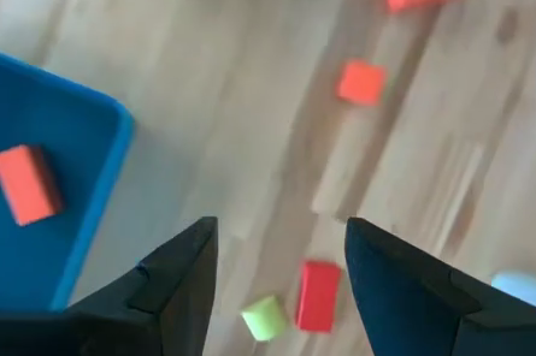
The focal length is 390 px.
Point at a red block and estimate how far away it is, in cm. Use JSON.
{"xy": [25, 184], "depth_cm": 31.3}
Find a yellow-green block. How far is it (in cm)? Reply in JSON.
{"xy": [263, 316], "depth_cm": 34.8}
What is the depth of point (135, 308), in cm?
6.0
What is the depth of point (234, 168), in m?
0.354
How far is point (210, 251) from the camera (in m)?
0.092
